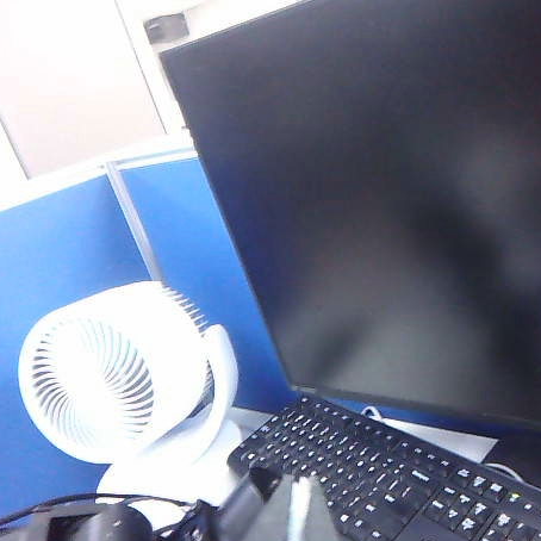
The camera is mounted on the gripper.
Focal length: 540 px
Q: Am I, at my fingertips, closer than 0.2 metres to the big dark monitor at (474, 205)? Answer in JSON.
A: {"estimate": false}
